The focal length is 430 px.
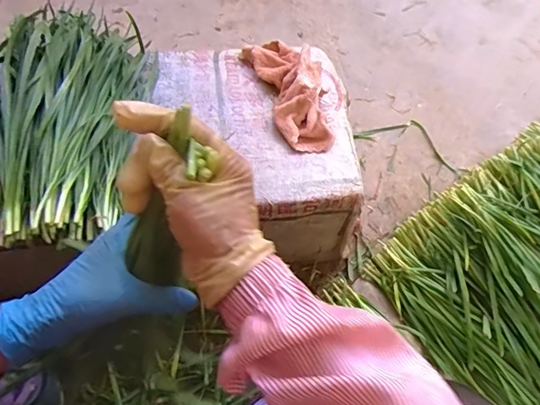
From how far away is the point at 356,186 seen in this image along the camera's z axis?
0.64 m

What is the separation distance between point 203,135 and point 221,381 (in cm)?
15.8

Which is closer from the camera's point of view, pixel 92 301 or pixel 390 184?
pixel 92 301

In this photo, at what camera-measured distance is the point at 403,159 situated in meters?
1.00

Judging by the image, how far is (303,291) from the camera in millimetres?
274

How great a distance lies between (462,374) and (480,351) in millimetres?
53

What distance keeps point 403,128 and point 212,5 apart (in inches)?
25.51

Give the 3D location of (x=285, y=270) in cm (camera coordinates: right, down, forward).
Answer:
(1.0, 4.5, 28.2)

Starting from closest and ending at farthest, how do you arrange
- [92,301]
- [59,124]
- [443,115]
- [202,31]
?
[92,301]
[59,124]
[443,115]
[202,31]

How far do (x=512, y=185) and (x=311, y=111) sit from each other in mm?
465

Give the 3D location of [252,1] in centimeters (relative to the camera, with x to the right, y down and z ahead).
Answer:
(-5.2, -58.5, 125.0)

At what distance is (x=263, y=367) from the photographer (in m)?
0.26

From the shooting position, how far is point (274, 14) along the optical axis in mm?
1235

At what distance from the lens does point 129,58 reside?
27.98 inches

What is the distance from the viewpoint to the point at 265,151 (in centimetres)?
66.4

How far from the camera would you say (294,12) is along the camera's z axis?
1.24 meters

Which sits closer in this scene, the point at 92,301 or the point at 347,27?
the point at 92,301

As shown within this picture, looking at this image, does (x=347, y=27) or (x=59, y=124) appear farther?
(x=347, y=27)

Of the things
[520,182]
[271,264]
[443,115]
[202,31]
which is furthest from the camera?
[202,31]

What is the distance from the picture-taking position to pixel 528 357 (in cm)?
73.8

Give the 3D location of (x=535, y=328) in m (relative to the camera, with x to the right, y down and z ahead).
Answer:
(0.460, 0.218, 0.740)

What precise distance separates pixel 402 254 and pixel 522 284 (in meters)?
0.21

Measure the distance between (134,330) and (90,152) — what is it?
311 millimetres
